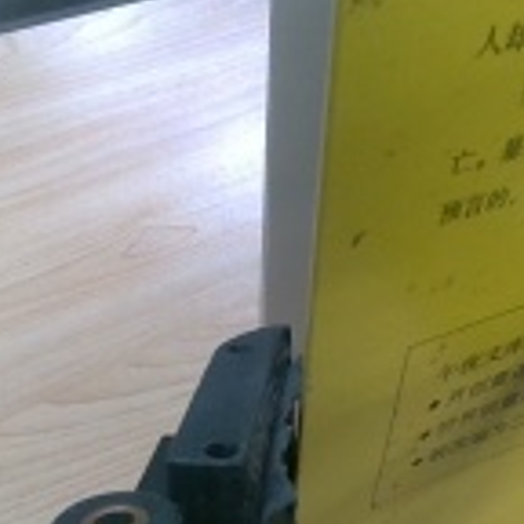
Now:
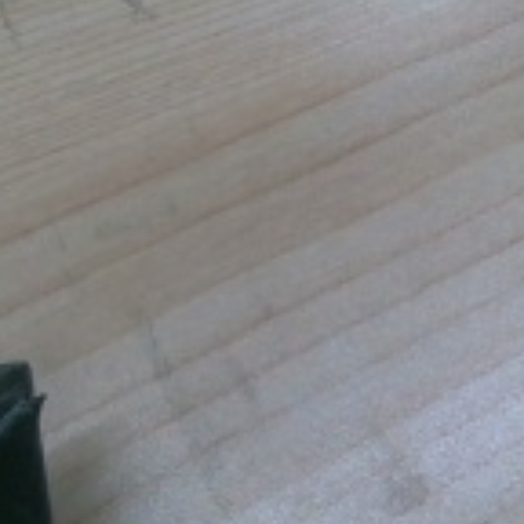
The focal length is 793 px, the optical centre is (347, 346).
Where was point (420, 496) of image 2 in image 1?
out of view
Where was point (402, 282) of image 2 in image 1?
out of view
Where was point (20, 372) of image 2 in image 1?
on the gripper
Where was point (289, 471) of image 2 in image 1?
out of view
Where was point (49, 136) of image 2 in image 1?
out of view
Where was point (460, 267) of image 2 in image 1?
out of view
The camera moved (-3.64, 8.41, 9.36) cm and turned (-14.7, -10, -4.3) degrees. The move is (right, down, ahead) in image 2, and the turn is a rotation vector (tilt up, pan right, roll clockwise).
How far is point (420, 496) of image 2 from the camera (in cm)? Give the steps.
Match in image 1: out of view, so can't triangulate
Depth ~ 9.9 cm
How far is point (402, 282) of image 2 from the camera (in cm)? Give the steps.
Match in image 1: out of view, so can't triangulate
Depth ~ 11.3 cm
